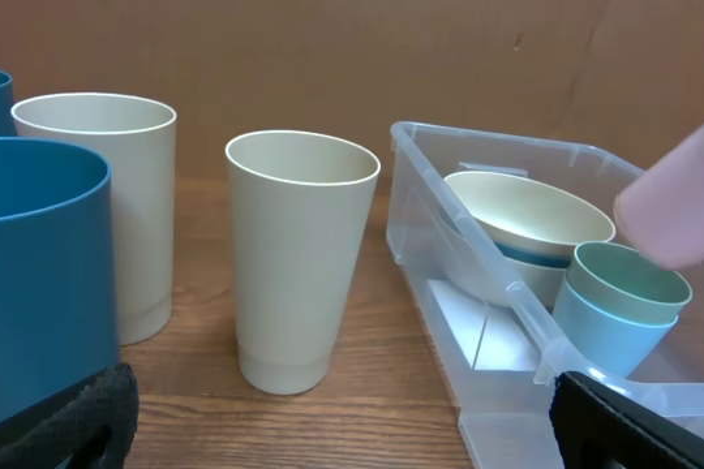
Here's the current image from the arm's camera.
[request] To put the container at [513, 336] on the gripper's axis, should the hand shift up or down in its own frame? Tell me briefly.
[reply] The gripper should go down.
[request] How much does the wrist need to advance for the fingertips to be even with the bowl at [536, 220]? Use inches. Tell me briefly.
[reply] 14.6 inches along the approach axis.
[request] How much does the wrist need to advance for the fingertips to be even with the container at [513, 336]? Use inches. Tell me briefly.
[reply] 4.5 inches along the approach axis.
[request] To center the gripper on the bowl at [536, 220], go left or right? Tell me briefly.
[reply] For the bowl at [536, 220], it's right.
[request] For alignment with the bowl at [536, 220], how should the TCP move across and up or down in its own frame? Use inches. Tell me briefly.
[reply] It's 8.5 inches to the right and 4.9 inches down.
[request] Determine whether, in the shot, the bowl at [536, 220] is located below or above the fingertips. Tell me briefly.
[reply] The bowl at [536, 220] appears above the fingertips in the shot.
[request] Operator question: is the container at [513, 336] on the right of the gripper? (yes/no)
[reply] Yes
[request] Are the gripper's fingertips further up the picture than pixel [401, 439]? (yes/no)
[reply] Yes.
